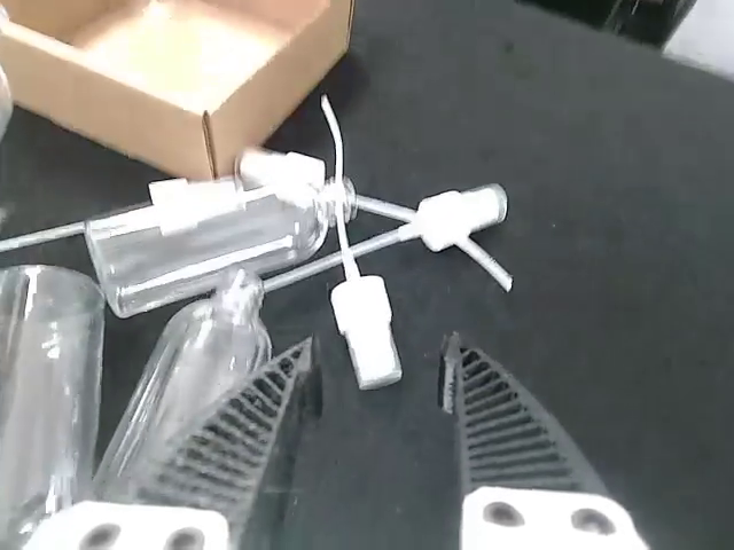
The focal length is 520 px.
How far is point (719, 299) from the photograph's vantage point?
0.838 ft

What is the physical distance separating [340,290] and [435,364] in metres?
0.05

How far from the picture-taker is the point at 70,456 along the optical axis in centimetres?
16.8

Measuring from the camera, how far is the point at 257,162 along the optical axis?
25.4cm

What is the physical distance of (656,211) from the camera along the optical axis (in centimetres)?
28.0

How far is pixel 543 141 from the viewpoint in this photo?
298 millimetres

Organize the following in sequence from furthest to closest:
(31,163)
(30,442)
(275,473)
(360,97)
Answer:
(360,97) → (31,163) → (30,442) → (275,473)

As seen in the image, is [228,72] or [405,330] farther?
[228,72]

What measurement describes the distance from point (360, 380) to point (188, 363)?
0.224ft

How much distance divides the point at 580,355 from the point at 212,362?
0.16 m

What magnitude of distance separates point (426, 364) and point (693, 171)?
20.3 centimetres

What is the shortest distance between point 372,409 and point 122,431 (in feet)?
0.31

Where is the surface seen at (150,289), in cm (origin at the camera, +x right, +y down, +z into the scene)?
(-8.3, 0.8, 20.7)

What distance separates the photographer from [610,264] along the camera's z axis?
26.1 cm

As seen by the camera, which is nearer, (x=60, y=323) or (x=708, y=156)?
(x=60, y=323)

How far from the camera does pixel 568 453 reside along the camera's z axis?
9.0cm

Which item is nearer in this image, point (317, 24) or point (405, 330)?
point (405, 330)

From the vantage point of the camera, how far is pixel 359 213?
26.7cm

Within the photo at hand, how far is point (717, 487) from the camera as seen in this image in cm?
20.9

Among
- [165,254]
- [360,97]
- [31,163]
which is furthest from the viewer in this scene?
[360,97]

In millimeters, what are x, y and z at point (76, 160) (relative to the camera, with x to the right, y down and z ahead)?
(-139, -53, 256)

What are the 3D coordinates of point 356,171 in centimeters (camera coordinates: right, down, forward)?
(-0.2, -5.3, 27.8)

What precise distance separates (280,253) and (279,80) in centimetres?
9.8
